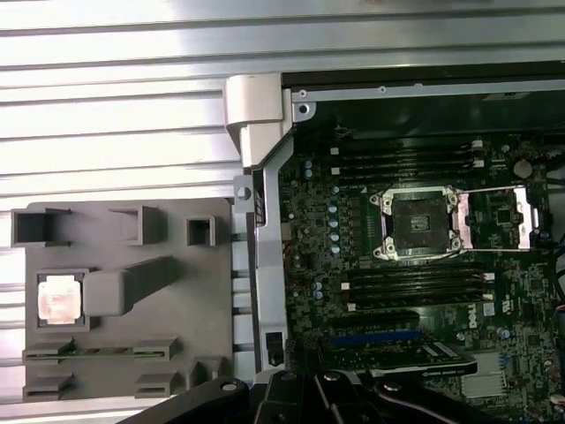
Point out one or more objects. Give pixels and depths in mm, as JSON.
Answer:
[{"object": "tray", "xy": [124, 354], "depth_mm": 354}, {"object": "cpu", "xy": [58, 298], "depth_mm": 354}]

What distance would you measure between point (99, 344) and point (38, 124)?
9.73 inches

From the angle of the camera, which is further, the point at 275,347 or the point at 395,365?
the point at 395,365

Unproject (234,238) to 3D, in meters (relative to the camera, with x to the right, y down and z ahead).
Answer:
(-0.051, 0.023, 0.381)

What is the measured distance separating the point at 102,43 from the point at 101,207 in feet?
0.595

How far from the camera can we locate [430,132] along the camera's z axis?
1.153ft

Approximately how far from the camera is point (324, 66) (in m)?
0.387

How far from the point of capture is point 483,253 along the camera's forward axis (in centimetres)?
36.7

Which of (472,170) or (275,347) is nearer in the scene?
(275,347)

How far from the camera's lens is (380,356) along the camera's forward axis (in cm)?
31.2

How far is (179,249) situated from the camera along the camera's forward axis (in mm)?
373

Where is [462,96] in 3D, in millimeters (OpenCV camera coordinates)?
(116, -77, 223)

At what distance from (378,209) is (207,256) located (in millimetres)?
187

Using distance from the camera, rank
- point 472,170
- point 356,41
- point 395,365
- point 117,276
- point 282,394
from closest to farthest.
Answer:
point 282,394 → point 117,276 → point 395,365 → point 472,170 → point 356,41

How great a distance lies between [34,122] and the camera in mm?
379

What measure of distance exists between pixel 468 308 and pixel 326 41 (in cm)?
32.7

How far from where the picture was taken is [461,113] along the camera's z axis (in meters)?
0.277

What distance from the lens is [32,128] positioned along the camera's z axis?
0.379 metres
